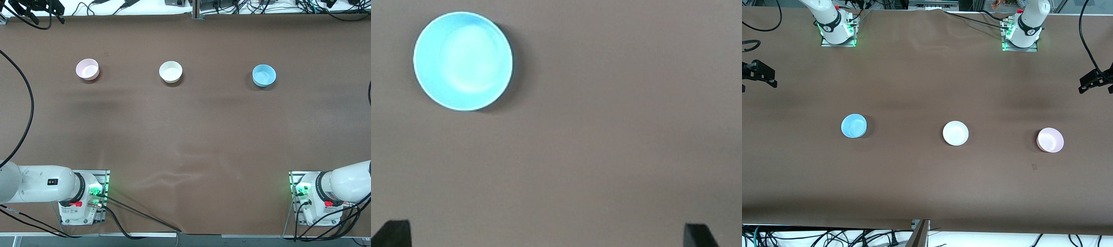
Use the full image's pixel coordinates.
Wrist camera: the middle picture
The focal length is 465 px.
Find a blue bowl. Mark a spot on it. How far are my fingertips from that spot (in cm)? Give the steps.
Where the fingertips would meet: at (551, 234), depth ≈ 16.4 cm
Blue bowl: at (462, 59), depth ≈ 59.5 cm
Forward = object depth − fingertip depth = 59.5 − 16.4 = 43.1 cm
Right of the fingertips ≈ -14.3 cm
Down from the fingertips ≈ -6.8 cm
Distance = √(forward² + right² + down²) = √(43.1² + (-14.3)² + (-6.8)²) = 45.9 cm
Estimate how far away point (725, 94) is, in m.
0.596
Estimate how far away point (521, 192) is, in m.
0.618
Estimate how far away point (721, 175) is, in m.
0.609
